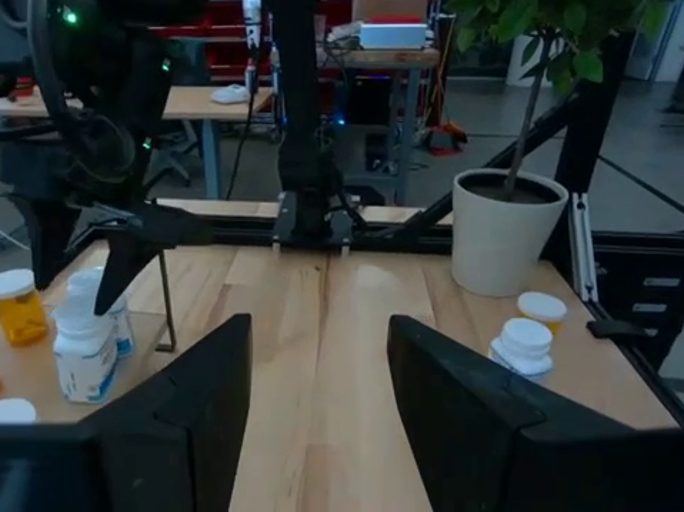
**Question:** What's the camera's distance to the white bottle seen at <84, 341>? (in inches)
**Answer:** About 14.3 inches.

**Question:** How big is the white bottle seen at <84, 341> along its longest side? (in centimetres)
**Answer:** About 8.9 centimetres.

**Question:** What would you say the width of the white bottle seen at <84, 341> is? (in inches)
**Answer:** About 1.8 inches.

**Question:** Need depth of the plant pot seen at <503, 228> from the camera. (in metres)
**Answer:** About 0.553 metres.

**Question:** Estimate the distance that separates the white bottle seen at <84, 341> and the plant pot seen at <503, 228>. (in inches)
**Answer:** About 18.6 inches.

